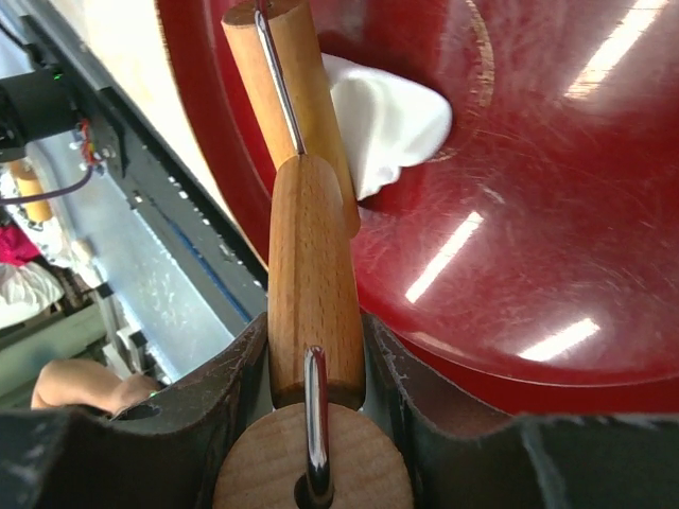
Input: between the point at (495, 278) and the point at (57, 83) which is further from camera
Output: the point at (57, 83)
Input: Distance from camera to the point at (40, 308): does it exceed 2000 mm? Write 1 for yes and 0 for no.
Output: 1
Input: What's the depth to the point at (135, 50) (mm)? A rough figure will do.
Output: 342 mm
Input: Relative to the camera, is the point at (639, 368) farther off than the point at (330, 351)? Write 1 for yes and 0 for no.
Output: 1
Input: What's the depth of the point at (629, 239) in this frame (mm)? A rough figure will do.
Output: 145 mm
